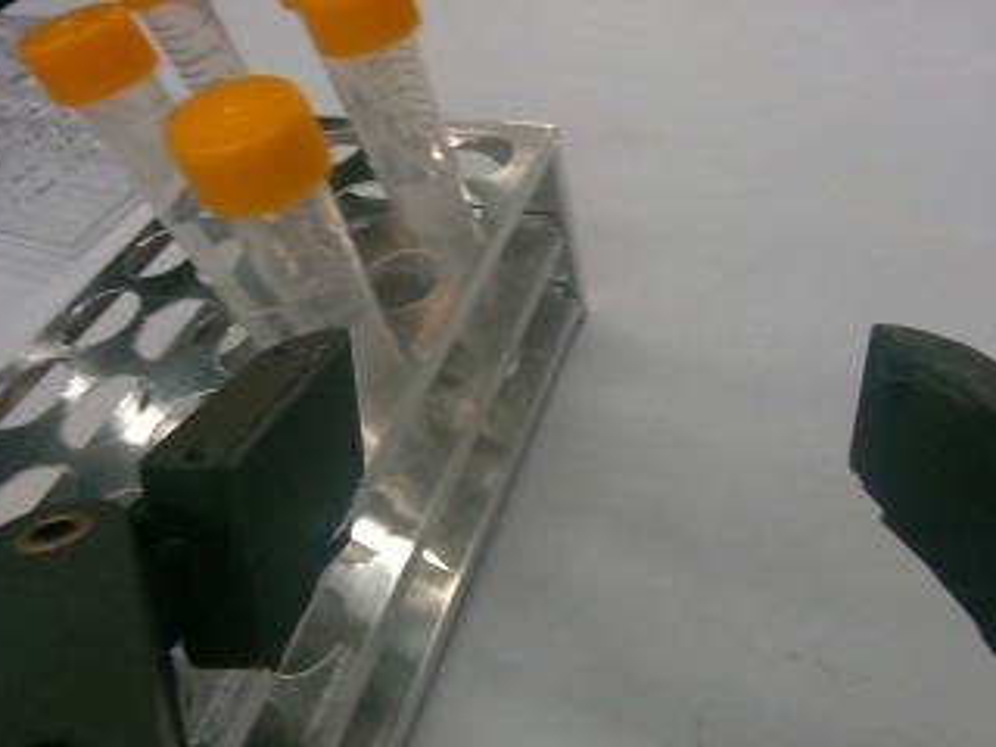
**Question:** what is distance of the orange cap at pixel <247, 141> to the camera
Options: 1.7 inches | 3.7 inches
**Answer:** 3.7 inches

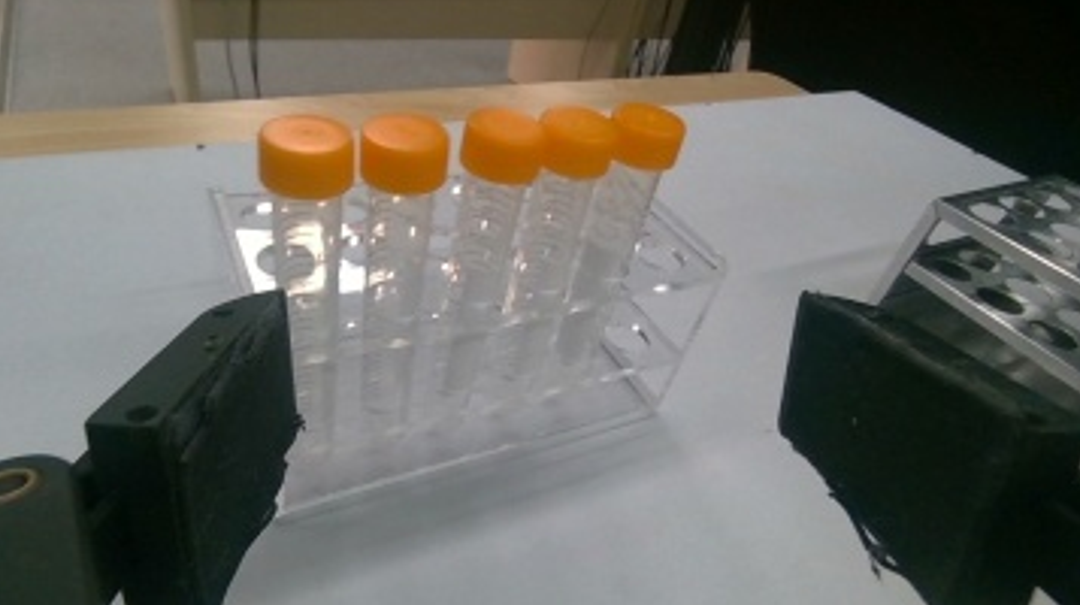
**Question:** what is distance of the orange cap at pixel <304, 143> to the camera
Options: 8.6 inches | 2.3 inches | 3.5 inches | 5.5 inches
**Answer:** 5.5 inches

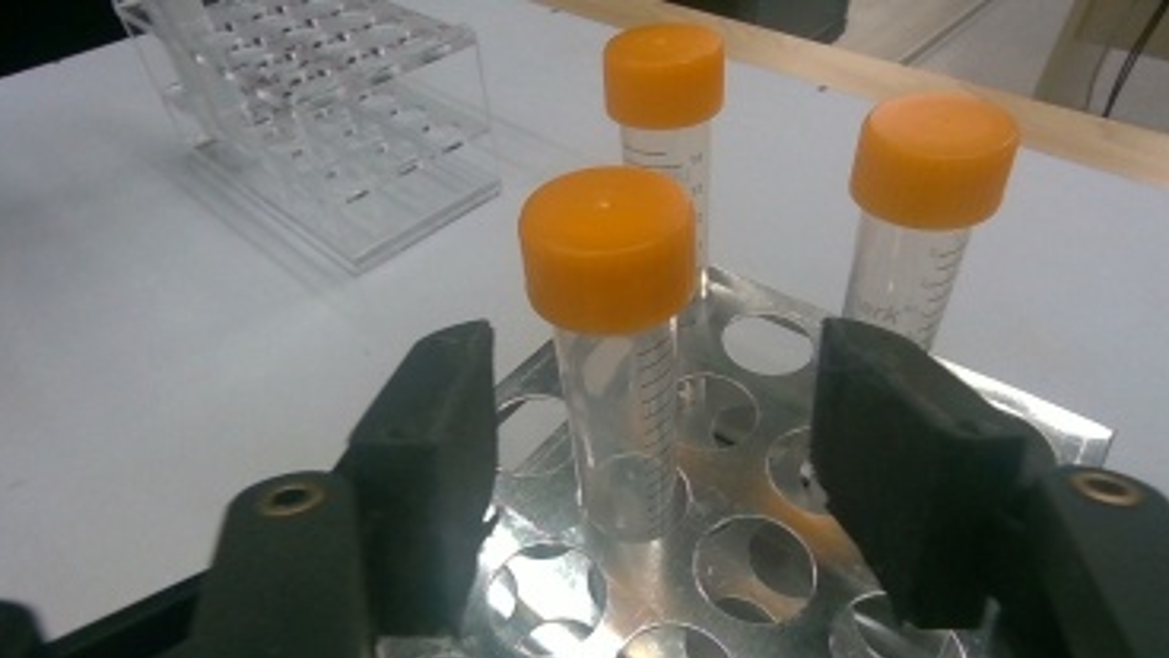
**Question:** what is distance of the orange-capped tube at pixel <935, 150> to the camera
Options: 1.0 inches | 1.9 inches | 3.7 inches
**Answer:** 3.7 inches

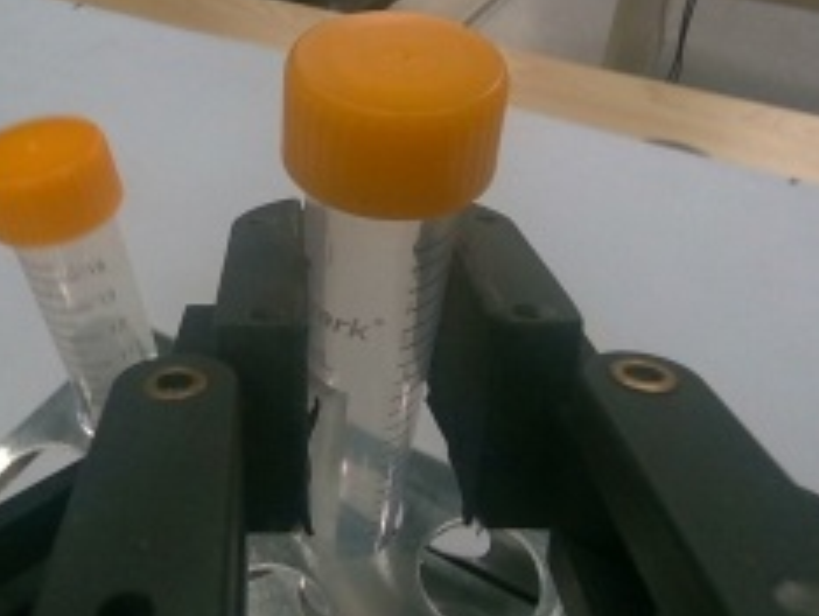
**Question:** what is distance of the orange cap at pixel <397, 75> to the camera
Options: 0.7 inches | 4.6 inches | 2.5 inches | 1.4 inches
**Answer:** 2.5 inches

